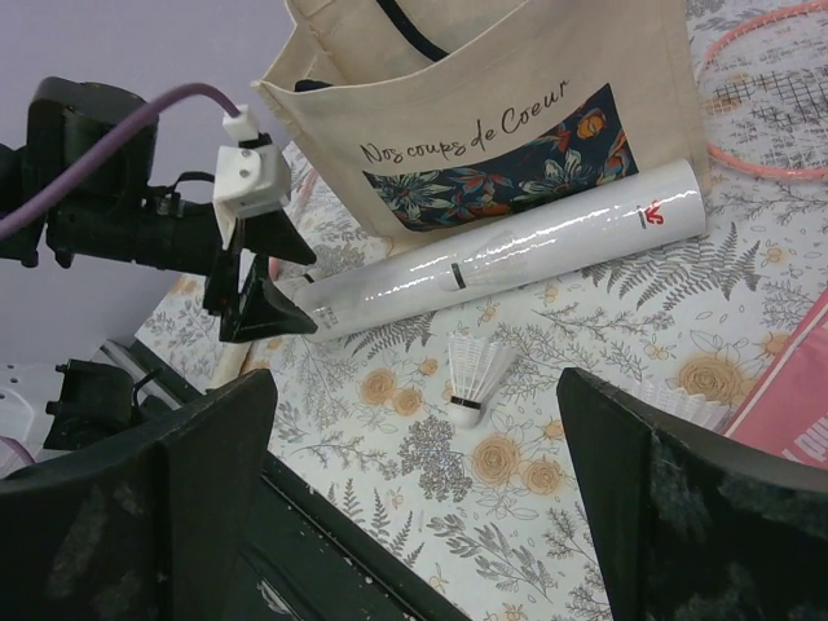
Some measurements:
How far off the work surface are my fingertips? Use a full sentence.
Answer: The fingertips are 27.5 cm off the work surface.
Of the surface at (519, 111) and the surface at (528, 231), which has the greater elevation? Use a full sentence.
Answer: The one that's higher is the surface at (519, 111).
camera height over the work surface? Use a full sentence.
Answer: The lens's height over the work surface is 39.4 cm.
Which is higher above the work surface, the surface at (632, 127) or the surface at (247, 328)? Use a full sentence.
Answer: Of the surface at (632, 127) and the surface at (247, 328), the surface at (247, 328) is higher.
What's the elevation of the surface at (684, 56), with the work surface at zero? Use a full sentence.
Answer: Measured up from the work surface, the surface at (684, 56) is at 13.9 cm.
